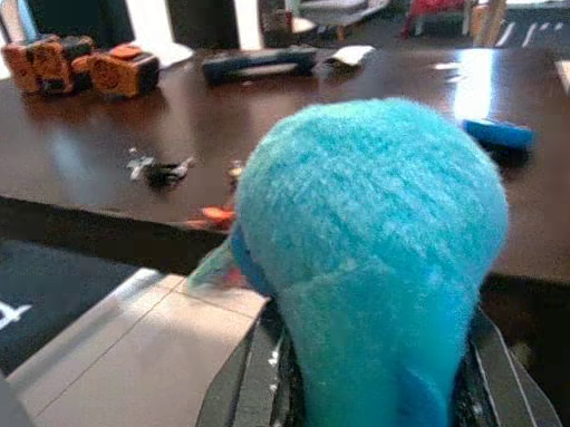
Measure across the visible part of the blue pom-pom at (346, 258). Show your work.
Actual size ~ 5.9 cm
Edge pixels: (306, 416), (388, 99)
Apparent size = sqrt((388 - 306)**2 + (416 - 99)**2) = 327 px
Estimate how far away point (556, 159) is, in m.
0.438
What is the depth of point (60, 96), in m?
0.889
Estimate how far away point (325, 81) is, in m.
0.799
